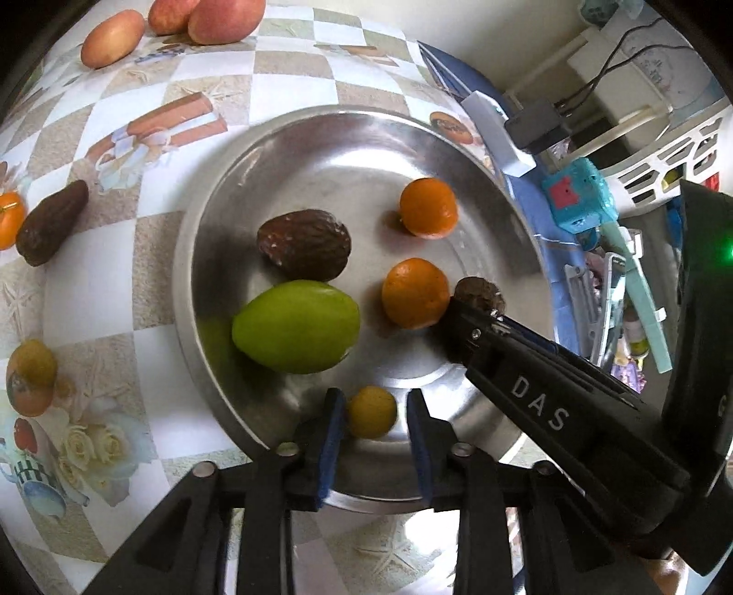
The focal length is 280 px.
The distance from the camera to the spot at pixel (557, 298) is 0.242 m.
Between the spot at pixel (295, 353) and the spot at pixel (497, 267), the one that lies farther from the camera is the spot at pixel (497, 267).
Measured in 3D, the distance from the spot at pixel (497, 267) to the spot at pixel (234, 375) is 0.189 m.
